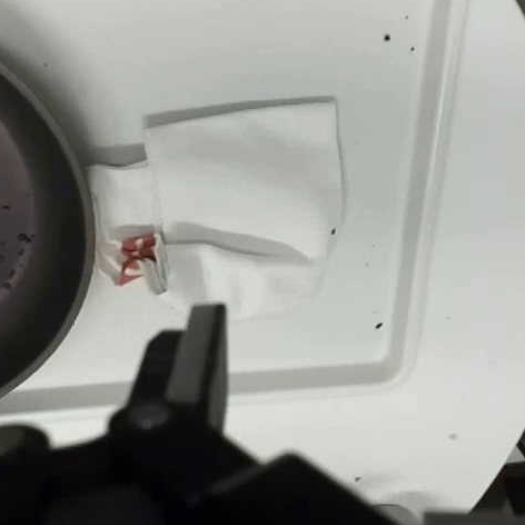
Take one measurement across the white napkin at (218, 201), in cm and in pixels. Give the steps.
Actual span ≈ 15.2 cm
Opposite edges: (209, 117), (232, 316)
Span in pixels = √((232 − 209)² + (316 − 117)²) = 200 px
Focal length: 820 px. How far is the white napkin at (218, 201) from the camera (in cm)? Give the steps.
Depth = focal length × actual span ÷ span in pixels = 820 × 15.2 ÷ 200 = 62.3 cm
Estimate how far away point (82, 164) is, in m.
0.58
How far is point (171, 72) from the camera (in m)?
0.56
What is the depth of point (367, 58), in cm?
58.5
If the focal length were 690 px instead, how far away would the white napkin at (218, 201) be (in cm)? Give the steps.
Depth = focal length × actual span ÷ span in pixels = 690 × 15.2 ÷ 200 = 52.4 cm
